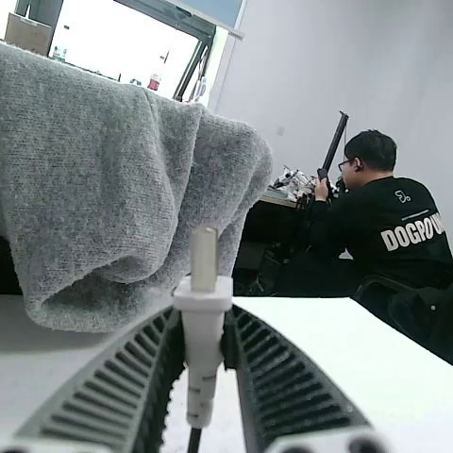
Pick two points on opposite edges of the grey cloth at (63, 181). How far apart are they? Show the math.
Physical span ≈ 18.9 cm
Edge pixels: (24, 300), (99, 76)
Span in pixels = √((99 - 24)² + (300 - 76)²) = 236 px
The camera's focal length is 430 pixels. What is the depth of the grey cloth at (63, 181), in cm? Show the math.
Depth = focal length · physical span / span in pixels = 430 · 18.9 / 236 = 34.4 cm
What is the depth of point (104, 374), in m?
0.097
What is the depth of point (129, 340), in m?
0.110
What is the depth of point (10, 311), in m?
0.386
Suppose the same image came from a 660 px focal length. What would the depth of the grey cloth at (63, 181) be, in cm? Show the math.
Depth = focal length · physical span / span in pixels = 660 · 18.9 / 236 = 52.9 cm
